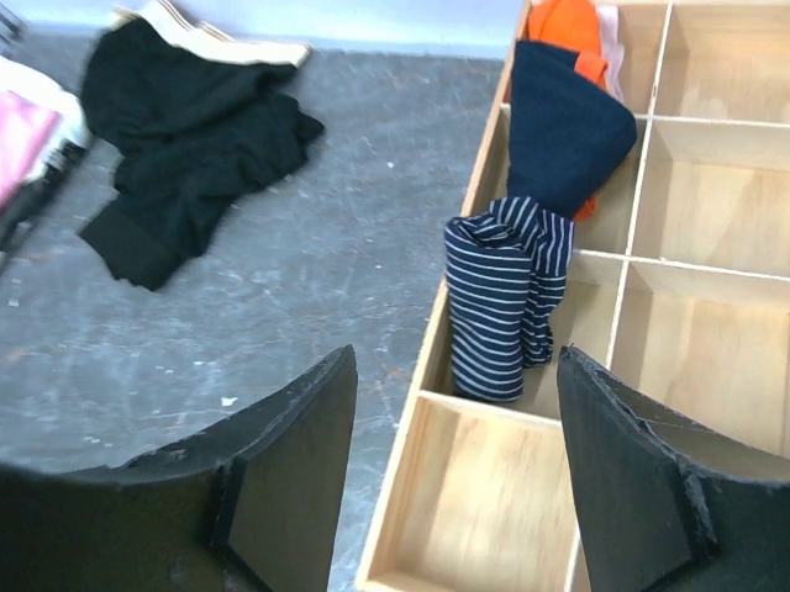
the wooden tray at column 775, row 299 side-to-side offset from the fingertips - Right: 19.4 cm
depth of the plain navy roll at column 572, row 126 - 34.5 cm
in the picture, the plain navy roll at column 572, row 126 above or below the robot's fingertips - Above
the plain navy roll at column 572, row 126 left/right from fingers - Right: 7.2 cm
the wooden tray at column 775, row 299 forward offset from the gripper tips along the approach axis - 12.4 cm
